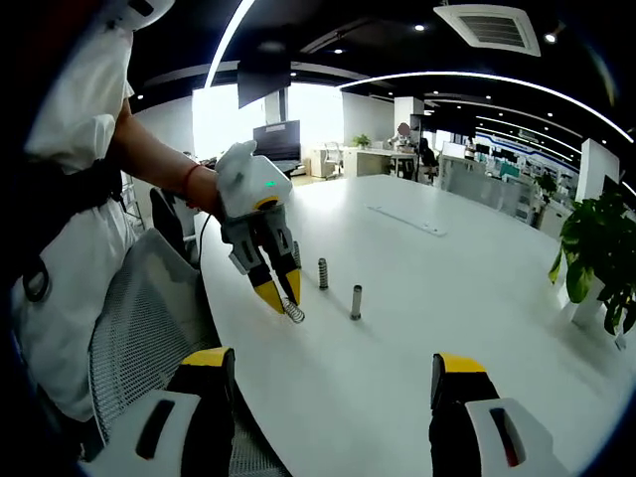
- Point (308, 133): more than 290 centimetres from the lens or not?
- yes
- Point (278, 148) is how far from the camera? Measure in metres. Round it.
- 1.02 metres
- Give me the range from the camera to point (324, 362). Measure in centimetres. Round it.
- 24 centimetres
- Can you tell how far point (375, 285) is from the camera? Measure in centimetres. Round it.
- 37 centimetres
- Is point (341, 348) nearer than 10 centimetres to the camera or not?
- no
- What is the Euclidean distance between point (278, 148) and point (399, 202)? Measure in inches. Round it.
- 28 inches
